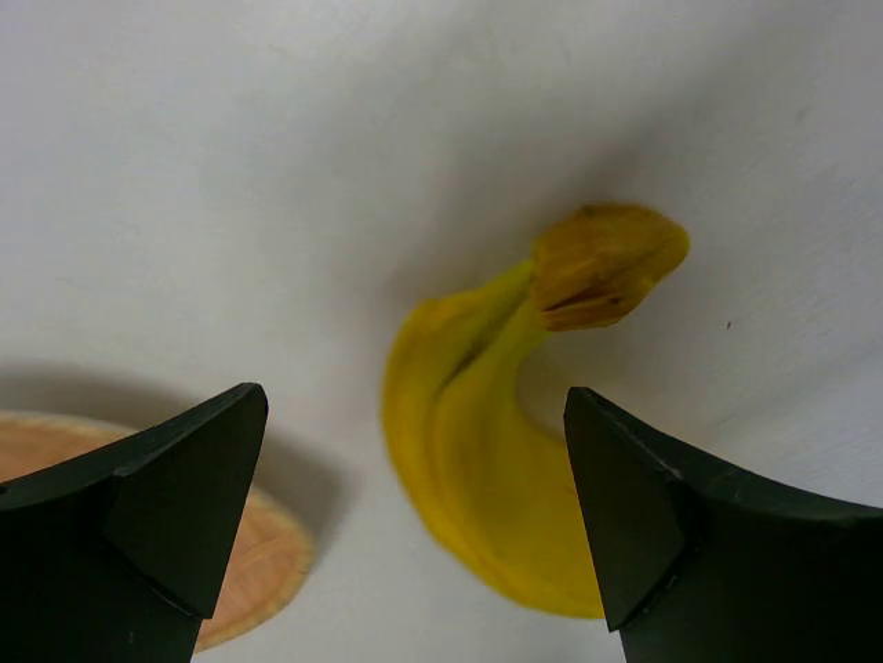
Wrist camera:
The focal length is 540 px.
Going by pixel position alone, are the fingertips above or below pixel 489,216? The fingertips appear below pixel 489,216 in the picture.
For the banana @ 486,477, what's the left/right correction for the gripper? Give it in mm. Roughly 26 mm right for the banana @ 486,477.
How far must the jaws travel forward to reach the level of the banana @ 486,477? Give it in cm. I'd say 0.6 cm.
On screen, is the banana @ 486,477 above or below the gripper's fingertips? In the photo, the banana @ 486,477 is below the gripper's fingertips.
